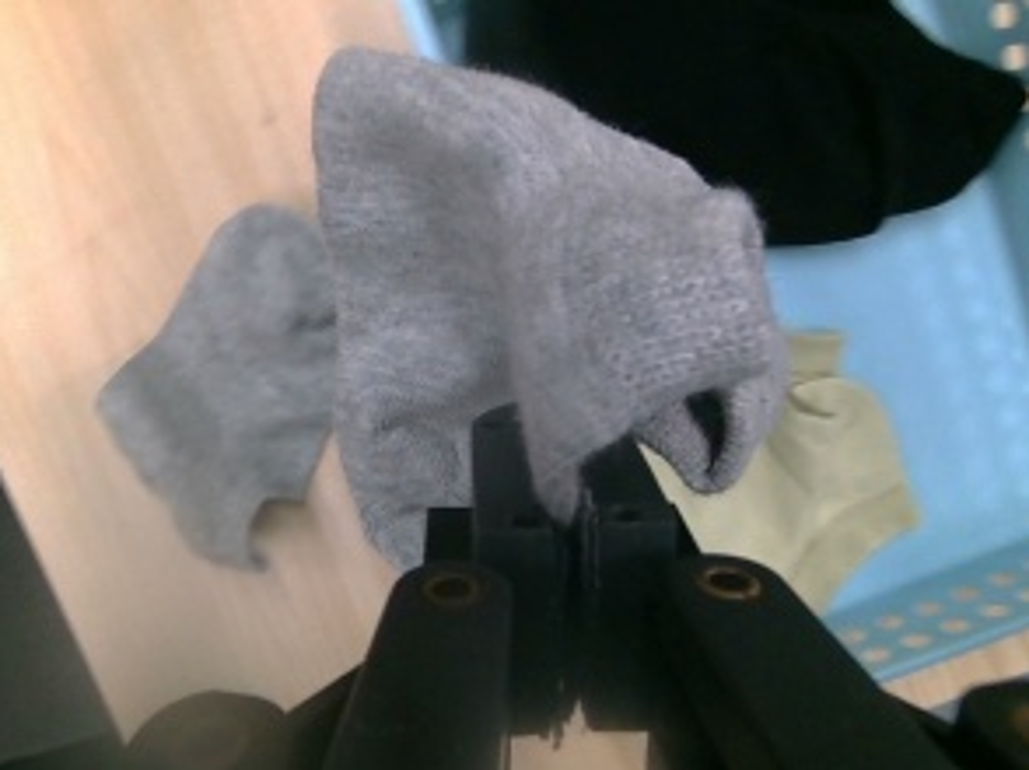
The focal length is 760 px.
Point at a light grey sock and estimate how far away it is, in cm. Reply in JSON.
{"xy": [215, 407], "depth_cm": 28.7}
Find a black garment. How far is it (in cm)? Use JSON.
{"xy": [824, 113], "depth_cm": 26.5}
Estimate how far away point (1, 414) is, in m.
0.293
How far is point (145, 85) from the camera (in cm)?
28.2
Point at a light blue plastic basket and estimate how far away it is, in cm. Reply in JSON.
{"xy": [1020, 306], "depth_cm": 29.3}
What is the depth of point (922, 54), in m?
0.270
